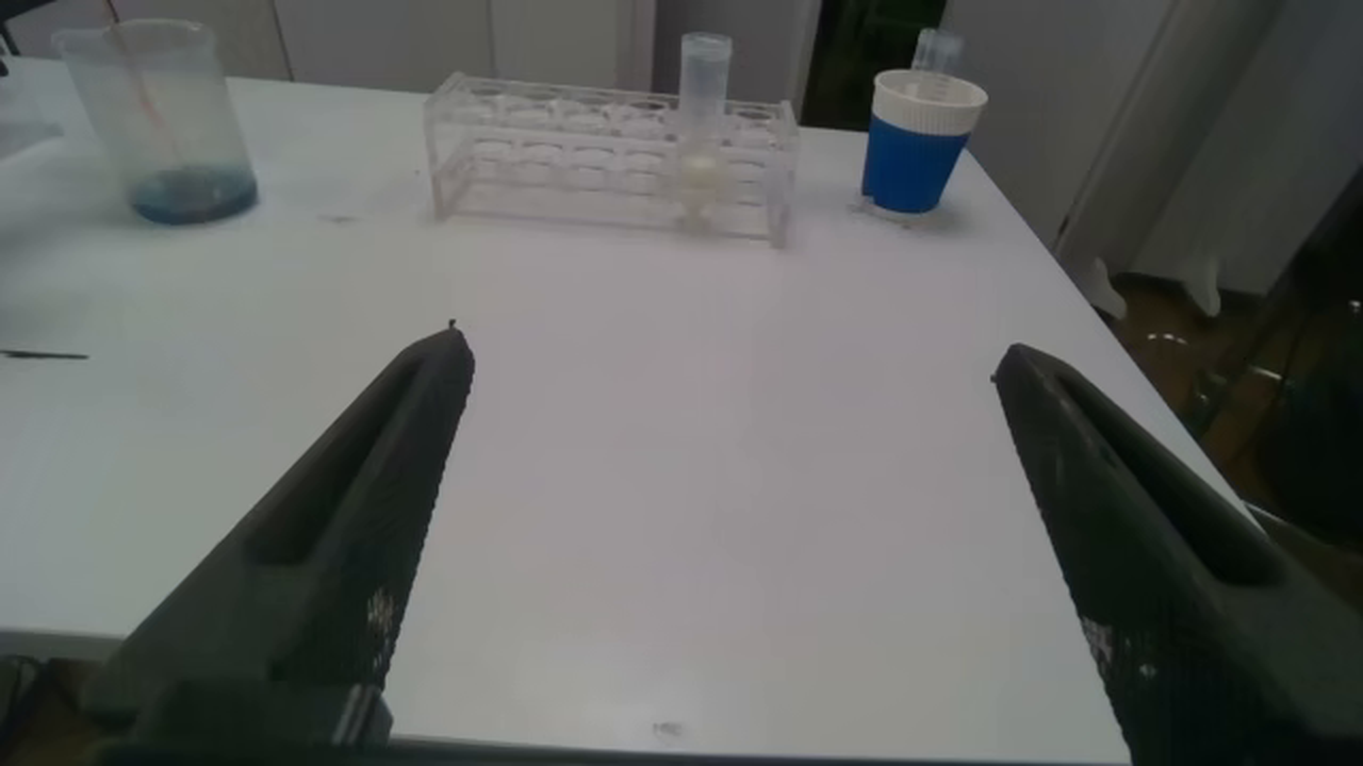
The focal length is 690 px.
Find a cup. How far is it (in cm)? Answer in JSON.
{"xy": [929, 105], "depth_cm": 45.4}
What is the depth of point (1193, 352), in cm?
163.3
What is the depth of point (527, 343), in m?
0.370
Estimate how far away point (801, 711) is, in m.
0.230
